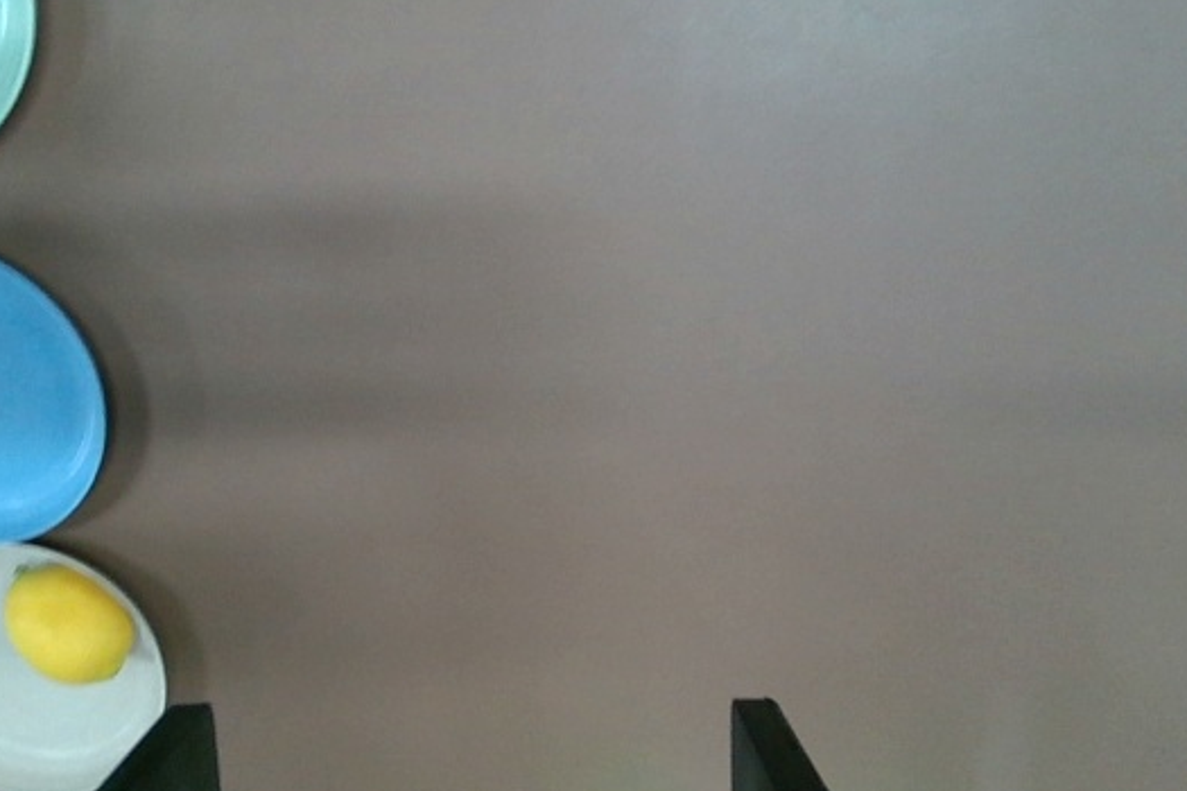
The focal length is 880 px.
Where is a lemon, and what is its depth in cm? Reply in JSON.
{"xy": [68, 627], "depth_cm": 53.3}
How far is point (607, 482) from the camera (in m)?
0.538
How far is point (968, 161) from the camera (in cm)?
46.5
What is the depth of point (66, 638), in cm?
53.2
